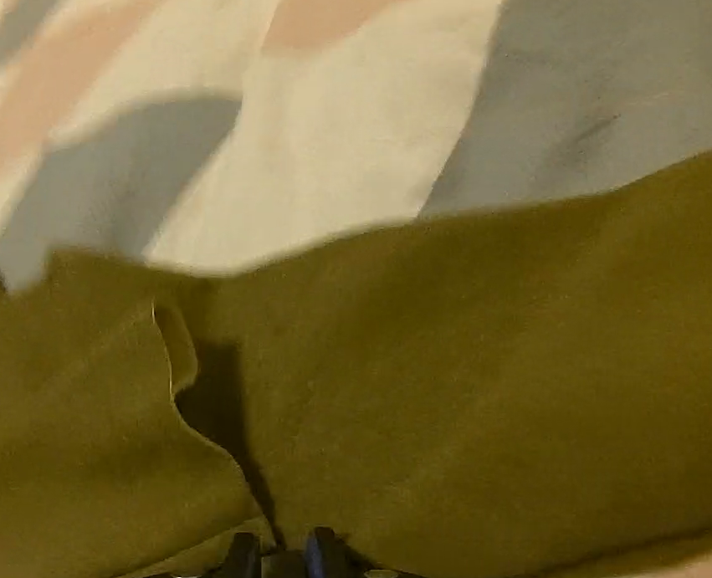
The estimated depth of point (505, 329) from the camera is 6.2 in.
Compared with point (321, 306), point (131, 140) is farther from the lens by 3.9 in.
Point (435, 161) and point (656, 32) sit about 3.4 in from each other.
